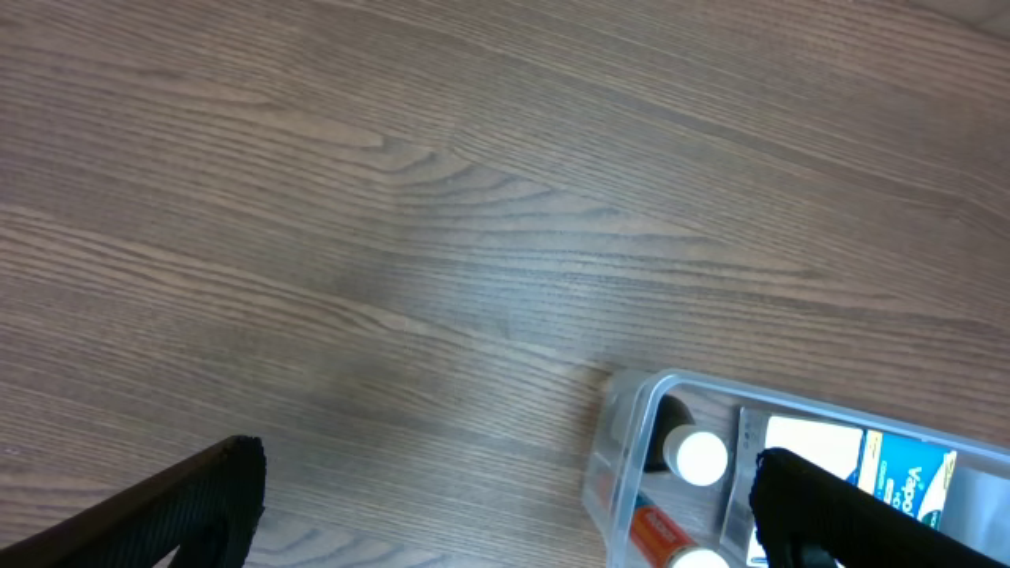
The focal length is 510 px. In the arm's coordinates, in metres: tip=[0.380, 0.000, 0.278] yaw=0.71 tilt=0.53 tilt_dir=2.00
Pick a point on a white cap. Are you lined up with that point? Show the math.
White cap: at (696, 455)
Where the gripper would land: (442, 351)
Offset right in the picture ≈ 0.134 m
Offset up in the picture ≈ -0.048 m
Picture right, in the arm's axes = (cos(yaw), sin(yaw)) = (cos(0.71), sin(0.71)) = (0.758, 0.652)
Picture up, in the arm's axes = (-sin(yaw), cos(yaw)) = (-0.652, 0.758)
Move = offset right × picture right + offset up × picture up = 0.134 × (0.758, 0.652) + (-0.048) × (-0.652, 0.758) = (0.133, 0.051) m
Target = tip + move = (0.380, 0.000) + (0.133, 0.051) = (0.513, 0.051) m
Distance to move = √(0.133² + 0.051²) = 0.142 m
Lined up (within 0.02 m)? 0.142 ≥ 0.02, so no
